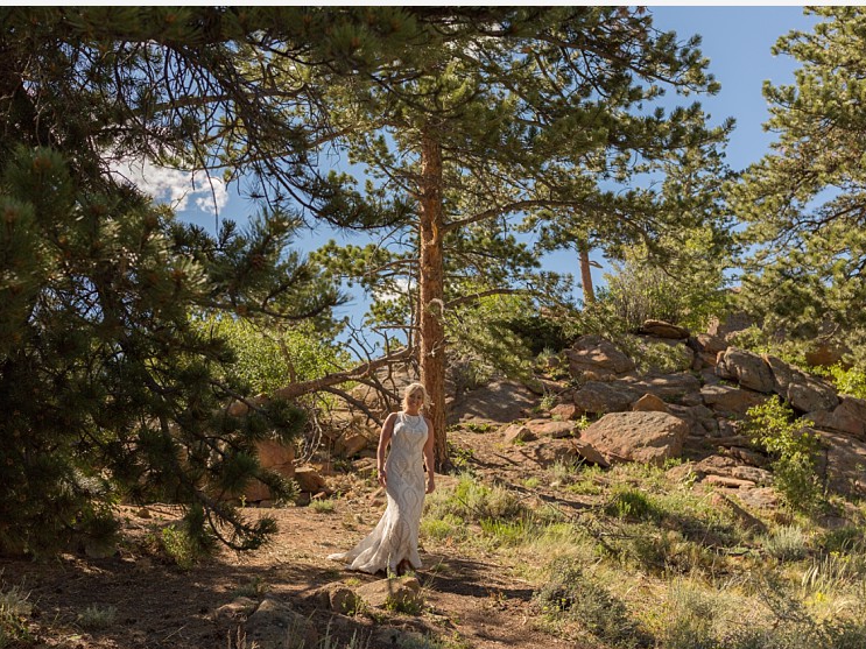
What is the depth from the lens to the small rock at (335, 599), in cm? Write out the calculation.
Opposite edges: (314, 593), (360, 605)
Physical size across the line of sight ~ 36.4 cm
Size in pixels = sqrt((360 - 314)**2 + (605 - 593)**2) = 48 px
Focal length ~ 810 px
Distance from the camera = focal length * physical size / size in pixels = 810 * 36.4 / 48 = 614.2 cm
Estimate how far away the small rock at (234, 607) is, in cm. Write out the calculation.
Opposite edges: (218, 618), (256, 599)
Physical size across the line of sight ~ 30.9 cm
Size in pixels = sqrt((256 - 218)**2 + (618 - 599)**2) = 42 px
Distance from the camera = focal length * physical size / size in pixels = 810 * 30.9 / 42 = 595.9 cm
